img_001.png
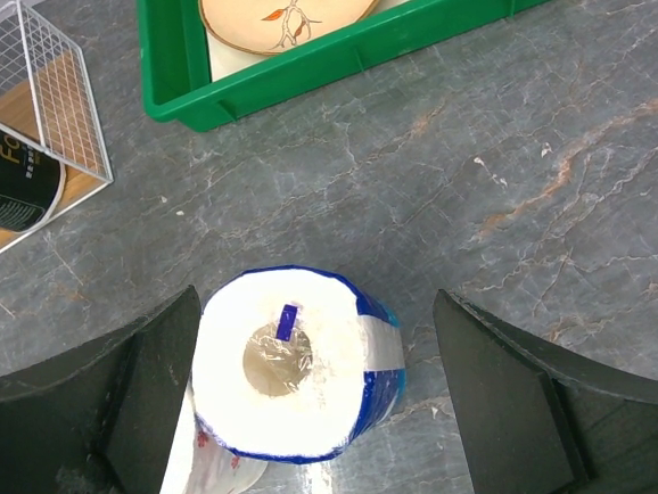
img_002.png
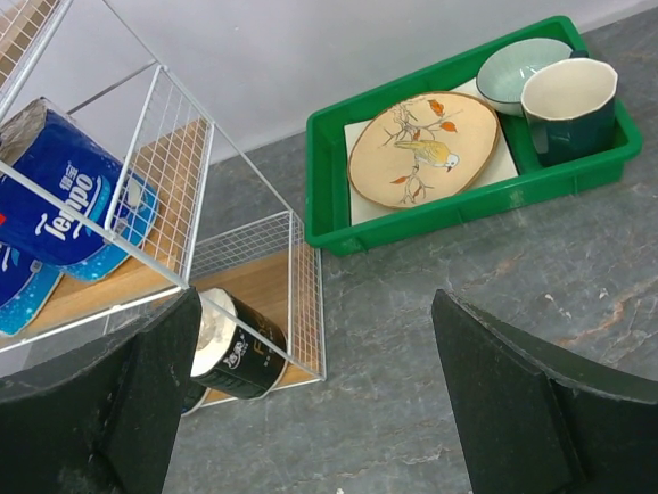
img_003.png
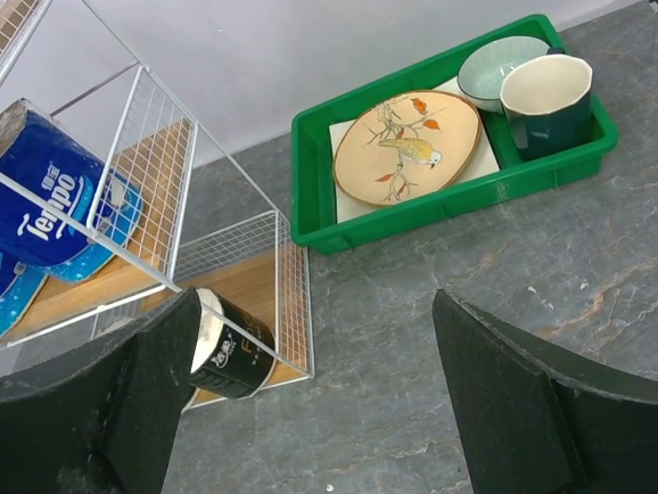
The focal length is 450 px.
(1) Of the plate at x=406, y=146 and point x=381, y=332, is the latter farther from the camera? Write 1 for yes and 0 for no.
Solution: 0
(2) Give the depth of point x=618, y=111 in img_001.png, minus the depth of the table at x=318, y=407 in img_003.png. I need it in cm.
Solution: -17.9 cm.
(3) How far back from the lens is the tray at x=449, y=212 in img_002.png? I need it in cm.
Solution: Roughly 51.1 cm.
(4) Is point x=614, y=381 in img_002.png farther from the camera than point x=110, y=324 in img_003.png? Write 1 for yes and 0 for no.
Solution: 0
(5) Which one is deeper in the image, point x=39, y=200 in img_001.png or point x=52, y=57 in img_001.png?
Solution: Point x=52, y=57 in img_001.png.
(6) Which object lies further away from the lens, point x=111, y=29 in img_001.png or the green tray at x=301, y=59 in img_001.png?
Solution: Point x=111, y=29 in img_001.png.
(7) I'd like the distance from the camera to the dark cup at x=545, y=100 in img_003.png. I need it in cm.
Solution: Roughly 45.1 cm.
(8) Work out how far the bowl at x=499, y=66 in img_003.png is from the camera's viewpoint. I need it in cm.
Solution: Roughly 57.2 cm.
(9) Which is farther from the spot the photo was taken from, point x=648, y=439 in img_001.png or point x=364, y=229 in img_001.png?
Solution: Point x=364, y=229 in img_001.png.
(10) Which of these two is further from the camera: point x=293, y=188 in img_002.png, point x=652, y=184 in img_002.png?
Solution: Point x=293, y=188 in img_002.png.
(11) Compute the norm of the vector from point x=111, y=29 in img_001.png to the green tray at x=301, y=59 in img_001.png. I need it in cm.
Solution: Roughly 30.5 cm.
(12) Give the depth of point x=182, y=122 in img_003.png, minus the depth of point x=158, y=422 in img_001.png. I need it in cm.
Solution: 32.0 cm.
